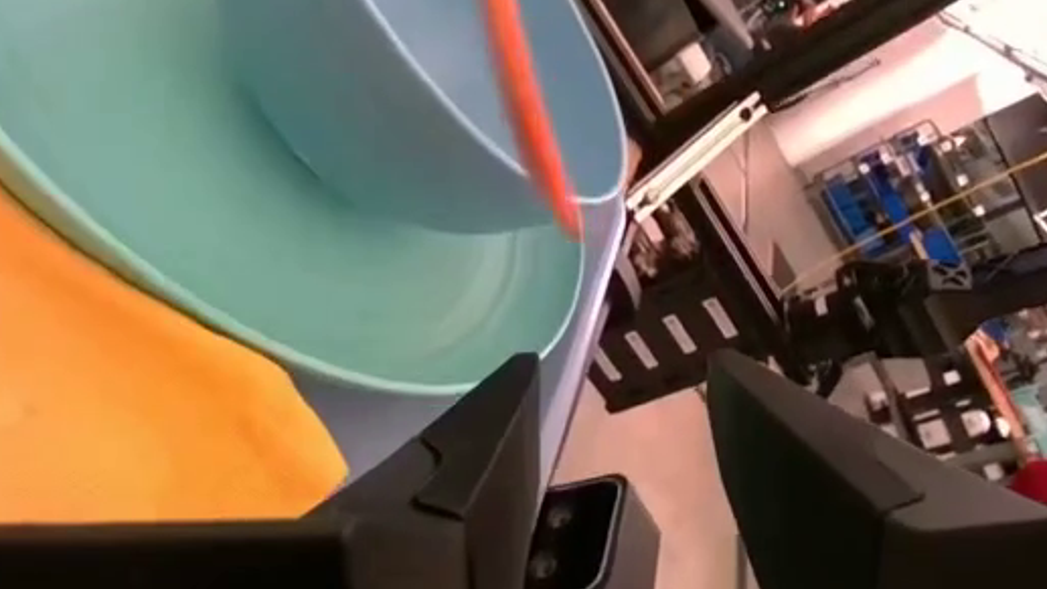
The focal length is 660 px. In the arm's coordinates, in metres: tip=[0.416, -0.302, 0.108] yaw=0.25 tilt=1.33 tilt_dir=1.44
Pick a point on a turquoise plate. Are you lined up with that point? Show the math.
Turquoise plate: at (63, 31)
Going straight down, the gripper lands at: (261, 502)
Error right in the image ≈ -0.088 m
Error up in the image ≈ 0.094 m
Image right, in the arm's axes = (cos(yaw), sin(yaw)) = (cos(0.25), sin(0.25)) = (0.969, 0.247)
Image up, in the arm's axes = (-sin(yaw), cos(yaw)) = (-0.247, 0.969)
Move = error right × image right + error up × image up = -0.088 × (0.969, 0.247) + 0.094 × (-0.247, 0.969) = (-0.108, 0.069) m
New position = tip + move = (0.416, -0.302) + (-0.108, 0.069) = (0.308, -0.233) m
Length of the move = √((-0.108)² + 0.069²) = 0.128 m
Lined up (within 0.02 m)? 0.128 ≥ 0.02, so no
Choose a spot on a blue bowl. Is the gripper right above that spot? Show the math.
Blue bowl: at (357, 45)
Going straight down, the gripper lands at: (261, 502)
Error right in the image ≈ -0.048 m (measured parallel to the ground, though from here the point appears right of the landing spot)
Error up in the image ≈ 0.072 m
Image right, in the arm's axes = (cos(yaw), sin(yaw)) = (cos(0.25), sin(0.25)) = (0.969, 0.247)
Image up, in the arm's axes = (-sin(yaw), cos(yaw)) = (-0.247, 0.969)
Move = error right × image right + error up × image up = -0.048 × (0.969, 0.247) + 0.072 × (-0.247, 0.969) = (-0.064, 0.058) m
New position = tip + move = (0.416, -0.302) + (-0.064, 0.058) = (0.352, -0.244) m
Length of the move = √((-0.064)² + 0.058²) = 0.086 m
Lined up (within 0.02 m)? 0.086 ≥ 0.02, so no
